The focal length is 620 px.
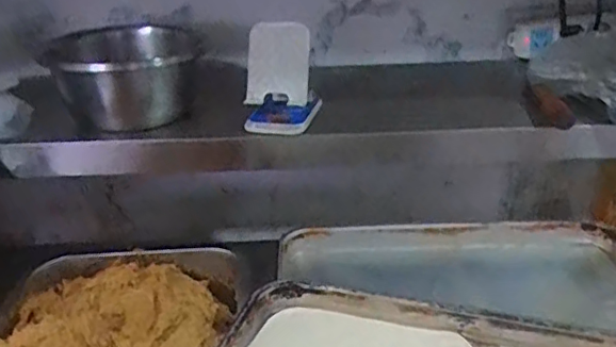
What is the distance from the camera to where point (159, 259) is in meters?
0.727

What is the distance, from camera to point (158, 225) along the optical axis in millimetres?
1050

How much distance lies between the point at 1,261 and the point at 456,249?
757mm

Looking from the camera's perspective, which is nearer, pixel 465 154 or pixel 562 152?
pixel 562 152

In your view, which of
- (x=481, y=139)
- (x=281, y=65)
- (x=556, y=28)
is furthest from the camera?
(x=481, y=139)

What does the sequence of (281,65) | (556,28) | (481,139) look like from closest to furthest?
1. (281,65)
2. (556,28)
3. (481,139)

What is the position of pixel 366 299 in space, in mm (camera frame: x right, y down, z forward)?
(55, 119, 582)

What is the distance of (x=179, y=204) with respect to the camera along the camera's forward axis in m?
1.012

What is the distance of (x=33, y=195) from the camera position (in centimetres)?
75.1

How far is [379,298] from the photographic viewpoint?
577 millimetres

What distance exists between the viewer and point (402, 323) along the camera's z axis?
0.568 m

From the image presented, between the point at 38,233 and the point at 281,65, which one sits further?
the point at 38,233

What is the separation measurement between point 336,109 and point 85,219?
0.434m

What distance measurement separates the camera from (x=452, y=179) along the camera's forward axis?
3.450ft

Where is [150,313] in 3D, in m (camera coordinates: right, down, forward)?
(-0.168, 0.150, 0.659)

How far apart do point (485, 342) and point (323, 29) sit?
56.6 cm

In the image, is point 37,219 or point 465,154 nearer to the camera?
point 37,219

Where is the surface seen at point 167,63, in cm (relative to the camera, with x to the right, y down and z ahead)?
(-16.1, -12.7, 71.0)

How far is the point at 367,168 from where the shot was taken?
0.984 m

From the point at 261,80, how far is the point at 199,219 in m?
0.424

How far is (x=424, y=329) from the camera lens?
561mm

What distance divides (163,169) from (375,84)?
361mm

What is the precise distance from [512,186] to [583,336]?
1.865 feet
